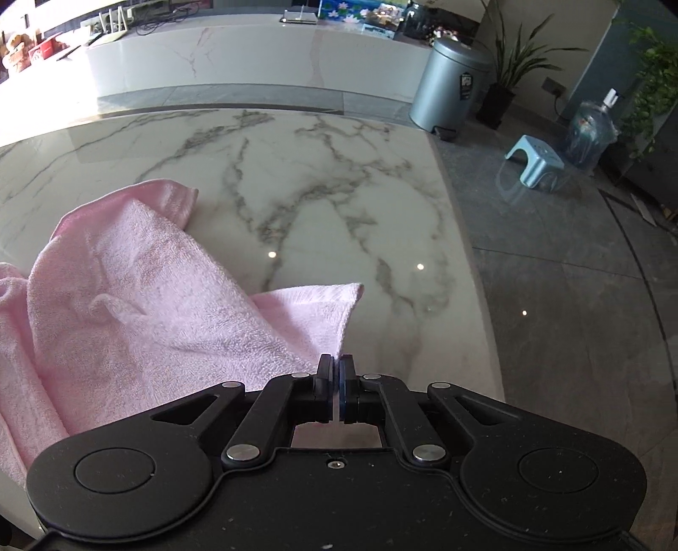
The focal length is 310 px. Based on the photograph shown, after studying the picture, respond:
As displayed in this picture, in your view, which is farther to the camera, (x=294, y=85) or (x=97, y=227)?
(x=294, y=85)

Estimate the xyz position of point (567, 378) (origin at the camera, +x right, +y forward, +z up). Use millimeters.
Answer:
(694, 739, -281)

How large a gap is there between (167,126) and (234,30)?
1043 mm

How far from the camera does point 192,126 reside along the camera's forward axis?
38.1cm

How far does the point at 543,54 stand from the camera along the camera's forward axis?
1066mm

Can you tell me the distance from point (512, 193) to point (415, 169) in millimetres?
970

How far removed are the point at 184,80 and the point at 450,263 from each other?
150.2 centimetres

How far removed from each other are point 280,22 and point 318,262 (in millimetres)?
1332

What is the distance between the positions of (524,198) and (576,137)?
0.876 metres

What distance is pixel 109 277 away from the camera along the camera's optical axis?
213 millimetres

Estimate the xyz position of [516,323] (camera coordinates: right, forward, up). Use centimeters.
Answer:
(51.5, 80.4, -11.0)

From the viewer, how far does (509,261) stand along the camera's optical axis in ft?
3.009

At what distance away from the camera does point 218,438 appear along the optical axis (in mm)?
66

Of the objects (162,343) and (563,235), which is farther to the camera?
(563,235)

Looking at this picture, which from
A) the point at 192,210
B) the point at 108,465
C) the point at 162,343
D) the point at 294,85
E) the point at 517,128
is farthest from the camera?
the point at 517,128

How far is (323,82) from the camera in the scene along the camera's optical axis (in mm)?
1231

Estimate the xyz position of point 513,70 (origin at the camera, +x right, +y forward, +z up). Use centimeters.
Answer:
(86.4, 110.5, 104.5)

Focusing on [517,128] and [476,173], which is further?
[517,128]

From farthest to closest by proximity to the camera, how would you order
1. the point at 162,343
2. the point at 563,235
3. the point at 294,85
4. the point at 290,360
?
the point at 294,85 → the point at 563,235 → the point at 162,343 → the point at 290,360

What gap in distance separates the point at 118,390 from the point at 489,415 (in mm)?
247

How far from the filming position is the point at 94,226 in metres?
0.225

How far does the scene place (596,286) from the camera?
0.955 meters

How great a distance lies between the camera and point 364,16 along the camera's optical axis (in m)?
1.064
